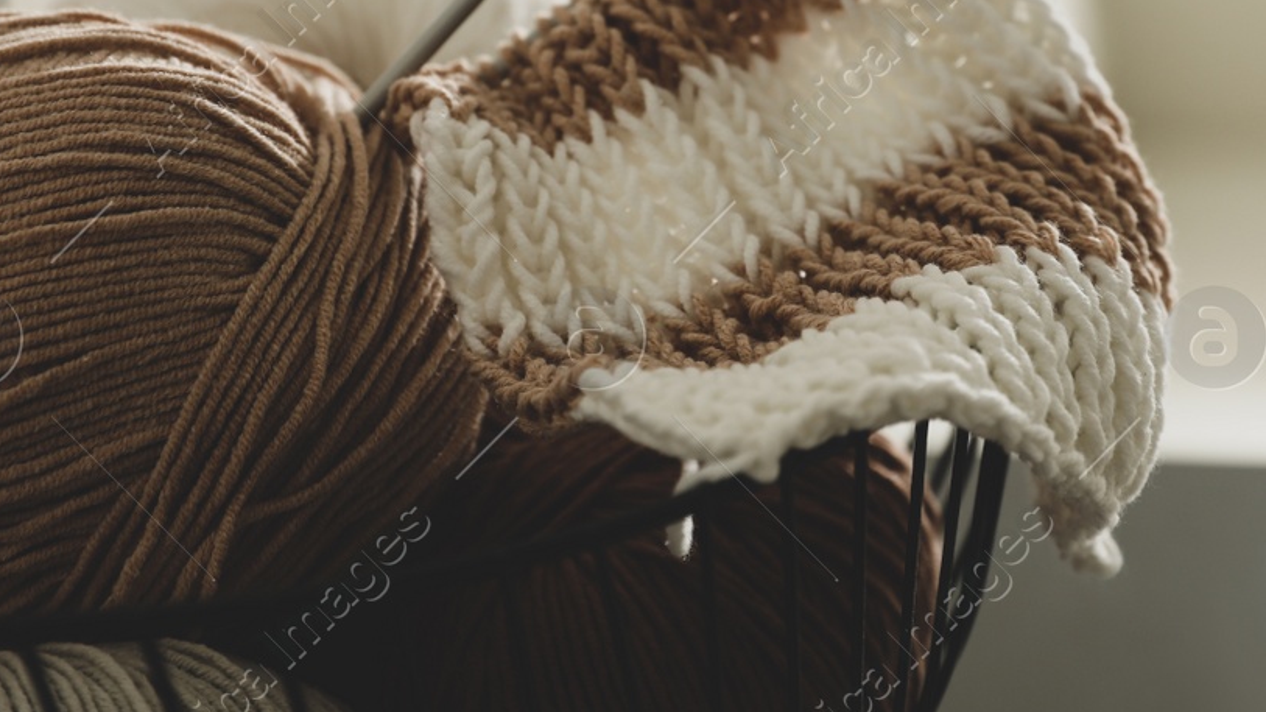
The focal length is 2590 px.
What's the camera's distance to the brown and white knitted swatch at (813, 179)?
[A] 0.763 meters
[B] 0.356 meters
[C] 0.078 meters
[D] 0.166 meters
Answer: [B]
What's the depth of the yarn ball at (103, 321) in this frame?
[A] 0.326 meters
[B] 0.228 meters
[C] 0.159 meters
Answer: [A]
